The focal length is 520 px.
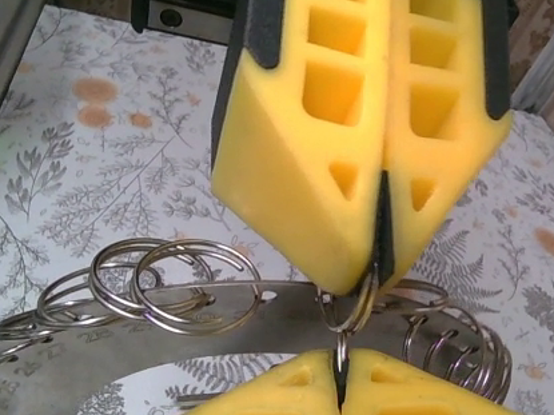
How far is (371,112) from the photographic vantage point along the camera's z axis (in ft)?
0.278

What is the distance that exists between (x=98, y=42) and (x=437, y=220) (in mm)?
553

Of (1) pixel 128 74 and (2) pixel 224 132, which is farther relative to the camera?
(1) pixel 128 74

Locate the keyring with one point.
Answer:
[222, 326]

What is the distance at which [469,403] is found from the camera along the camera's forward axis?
0.070 meters

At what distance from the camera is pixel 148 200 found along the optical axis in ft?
1.400

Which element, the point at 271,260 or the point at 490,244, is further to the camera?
the point at 490,244

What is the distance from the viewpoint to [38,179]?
1.349 ft

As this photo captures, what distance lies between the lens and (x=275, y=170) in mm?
86

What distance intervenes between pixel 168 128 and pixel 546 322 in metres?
0.392

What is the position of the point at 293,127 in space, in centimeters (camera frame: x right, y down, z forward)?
(0.3, -1.3, 8.1)

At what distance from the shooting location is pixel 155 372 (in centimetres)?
33.2

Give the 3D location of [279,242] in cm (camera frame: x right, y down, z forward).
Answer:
(0.1, 0.6, 9.5)

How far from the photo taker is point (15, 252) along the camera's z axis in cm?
36.3

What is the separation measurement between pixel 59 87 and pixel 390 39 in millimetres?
464

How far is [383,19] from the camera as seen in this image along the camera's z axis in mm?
90

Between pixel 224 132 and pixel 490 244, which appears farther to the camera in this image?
pixel 490 244

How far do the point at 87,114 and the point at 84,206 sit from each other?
0.367 ft
